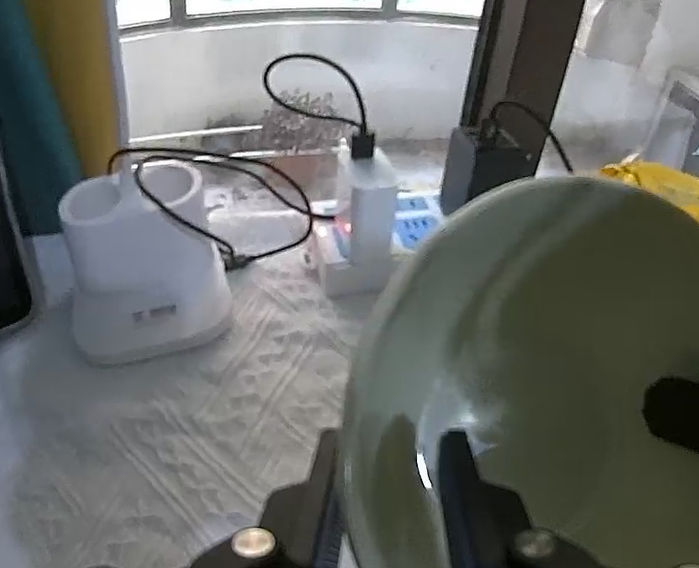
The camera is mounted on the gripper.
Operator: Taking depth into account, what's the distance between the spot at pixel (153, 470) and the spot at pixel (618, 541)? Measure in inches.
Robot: 8.3 in
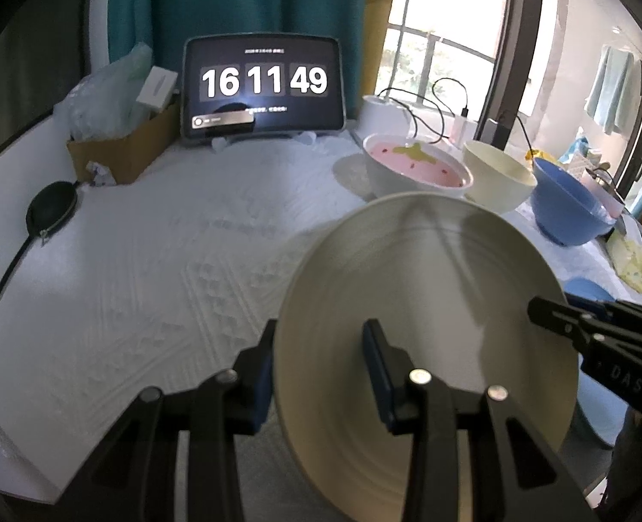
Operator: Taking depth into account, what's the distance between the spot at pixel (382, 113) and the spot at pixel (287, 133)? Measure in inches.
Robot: 6.1 in
